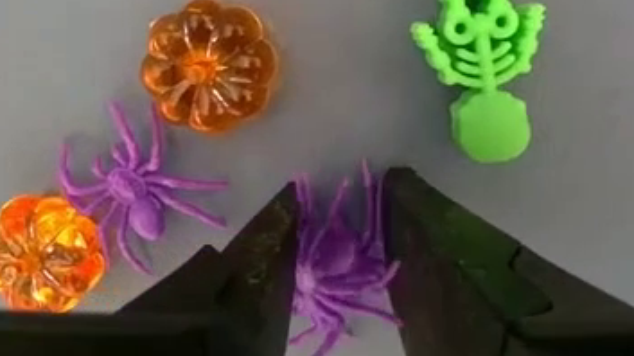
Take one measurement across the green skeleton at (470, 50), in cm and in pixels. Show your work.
Physical size ≈ 1.8 cm
Endpoints: (415, 44), (533, 57)
Size in pixels = √((533 − 415)² + (57 − 44)²) = 119 px
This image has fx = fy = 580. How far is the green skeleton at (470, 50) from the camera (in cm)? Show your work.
Depth = focal length × physical size ÷ size in pixels = 580 × 1.8 ÷ 119 = 8.8 cm
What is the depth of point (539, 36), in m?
0.097
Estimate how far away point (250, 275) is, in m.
0.066
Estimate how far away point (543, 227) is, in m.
0.104
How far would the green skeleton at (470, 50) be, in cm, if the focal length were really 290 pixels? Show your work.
Depth = focal length × physical size ÷ size in pixels = 290 × 1.8 ÷ 119 = 4.4 cm
